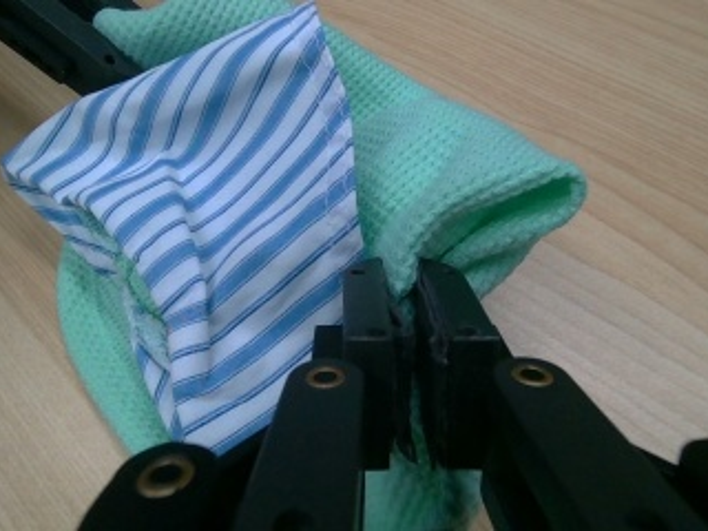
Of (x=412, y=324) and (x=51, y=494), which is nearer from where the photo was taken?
(x=412, y=324)

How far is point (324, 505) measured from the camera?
0.05m

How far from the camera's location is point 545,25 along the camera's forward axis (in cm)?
21.3

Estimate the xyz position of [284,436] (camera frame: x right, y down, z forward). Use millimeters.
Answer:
(-8, 20, 57)

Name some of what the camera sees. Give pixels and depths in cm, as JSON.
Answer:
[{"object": "green cloth", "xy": [465, 175], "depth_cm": 9.7}, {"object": "striped cloth", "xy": [211, 222], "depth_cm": 11.4}]

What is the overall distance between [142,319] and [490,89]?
157 mm

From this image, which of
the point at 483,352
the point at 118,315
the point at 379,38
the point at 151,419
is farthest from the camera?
the point at 379,38

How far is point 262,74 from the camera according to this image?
0.359ft

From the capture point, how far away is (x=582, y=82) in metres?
0.20

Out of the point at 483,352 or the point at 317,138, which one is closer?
the point at 483,352

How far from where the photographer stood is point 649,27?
20.9 cm

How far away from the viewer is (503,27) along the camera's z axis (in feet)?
0.70

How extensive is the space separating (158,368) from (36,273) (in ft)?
0.26

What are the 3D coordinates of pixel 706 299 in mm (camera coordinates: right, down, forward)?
(111, 11, 149)

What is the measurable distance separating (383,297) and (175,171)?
7.0 centimetres

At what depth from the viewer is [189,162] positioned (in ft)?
0.41

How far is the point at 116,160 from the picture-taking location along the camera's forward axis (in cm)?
12.6

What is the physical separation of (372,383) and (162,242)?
0.06m
